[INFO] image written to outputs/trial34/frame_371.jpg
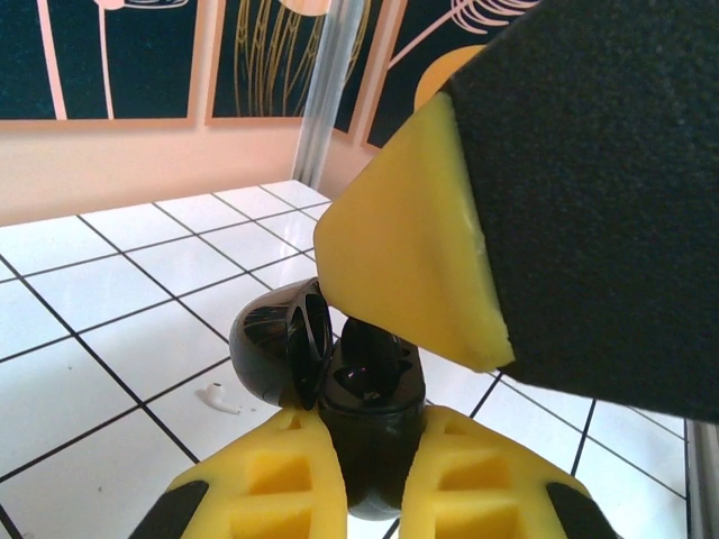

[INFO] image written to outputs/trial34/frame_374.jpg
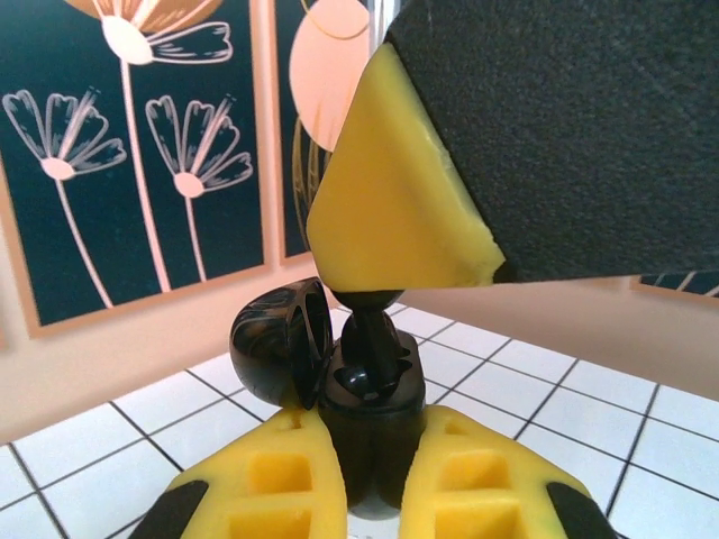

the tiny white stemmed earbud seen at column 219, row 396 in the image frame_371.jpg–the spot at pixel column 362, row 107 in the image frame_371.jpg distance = 59.5 cm.
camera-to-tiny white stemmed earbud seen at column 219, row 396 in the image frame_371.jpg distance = 36.3 cm.
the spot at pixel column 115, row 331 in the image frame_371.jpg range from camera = 39.7 cm.
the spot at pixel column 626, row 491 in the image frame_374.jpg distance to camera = 40.5 cm.
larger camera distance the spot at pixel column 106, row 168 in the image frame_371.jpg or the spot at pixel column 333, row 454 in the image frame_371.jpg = The spot at pixel column 106, row 168 in the image frame_371.jpg.
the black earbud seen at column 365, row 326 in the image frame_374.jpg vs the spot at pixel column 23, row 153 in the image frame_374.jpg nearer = The black earbud seen at column 365, row 326 in the image frame_374.jpg.
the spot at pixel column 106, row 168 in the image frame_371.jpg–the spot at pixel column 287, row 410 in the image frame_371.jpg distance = 58.5 cm.
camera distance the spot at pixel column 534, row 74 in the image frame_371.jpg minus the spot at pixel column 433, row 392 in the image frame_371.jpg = -40.3 cm.
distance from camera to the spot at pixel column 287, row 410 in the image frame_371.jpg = 8.1 cm.
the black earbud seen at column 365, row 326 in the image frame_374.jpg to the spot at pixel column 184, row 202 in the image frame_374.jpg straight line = 55.0 cm.
